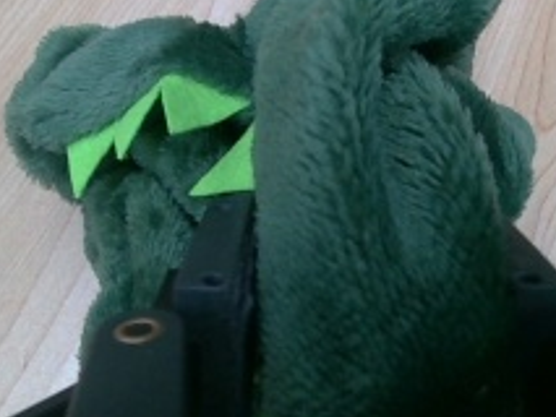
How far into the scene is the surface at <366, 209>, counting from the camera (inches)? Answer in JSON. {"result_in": 3}
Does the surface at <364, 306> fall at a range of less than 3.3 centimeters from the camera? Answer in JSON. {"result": false}
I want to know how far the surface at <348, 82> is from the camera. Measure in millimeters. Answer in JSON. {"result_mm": 72}
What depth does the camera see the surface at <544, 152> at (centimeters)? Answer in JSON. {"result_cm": 20}
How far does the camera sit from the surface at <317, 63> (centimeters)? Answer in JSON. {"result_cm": 7}
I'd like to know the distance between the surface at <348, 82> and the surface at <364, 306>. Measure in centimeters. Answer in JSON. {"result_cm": 3}
